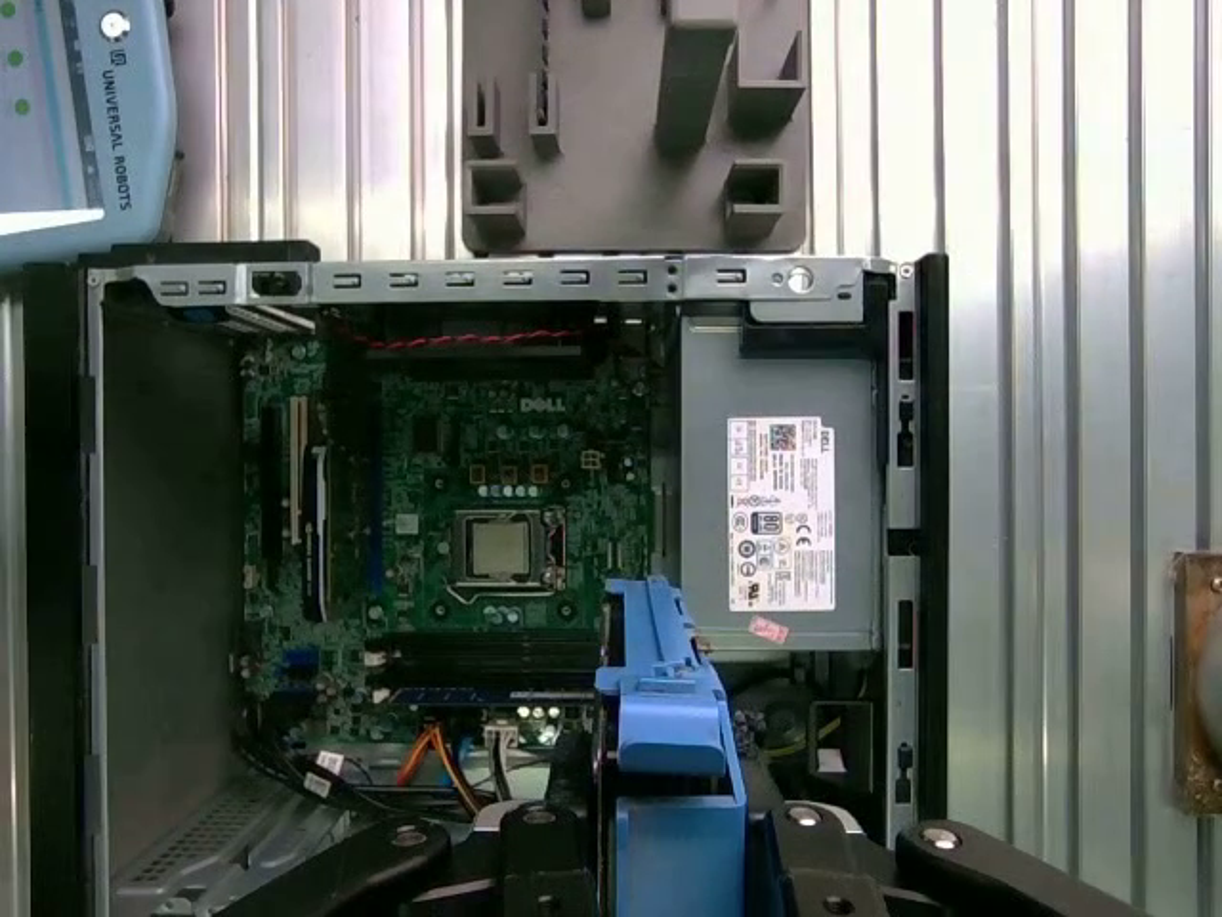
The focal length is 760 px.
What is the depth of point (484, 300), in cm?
28.9
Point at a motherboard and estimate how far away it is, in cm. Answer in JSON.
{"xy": [430, 507], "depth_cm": 44.6}
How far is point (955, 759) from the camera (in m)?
0.46
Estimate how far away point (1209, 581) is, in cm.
44.1
